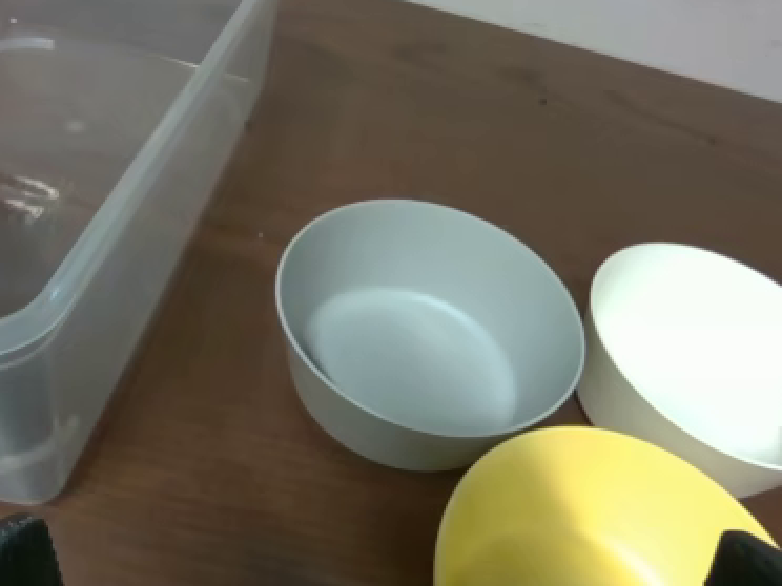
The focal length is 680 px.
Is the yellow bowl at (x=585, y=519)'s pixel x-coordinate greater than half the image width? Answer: yes
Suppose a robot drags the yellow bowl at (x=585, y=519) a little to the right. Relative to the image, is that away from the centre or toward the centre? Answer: away from the centre
